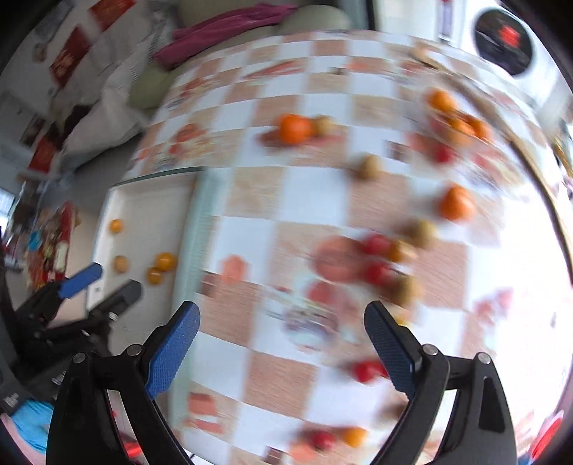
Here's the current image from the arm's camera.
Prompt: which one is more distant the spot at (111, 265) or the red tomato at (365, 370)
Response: spot at (111, 265)

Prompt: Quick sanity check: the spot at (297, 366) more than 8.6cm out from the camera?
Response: yep

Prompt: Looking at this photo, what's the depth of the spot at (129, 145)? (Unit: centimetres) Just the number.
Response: 133.8

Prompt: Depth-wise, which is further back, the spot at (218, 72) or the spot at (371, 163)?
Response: spot at (218, 72)

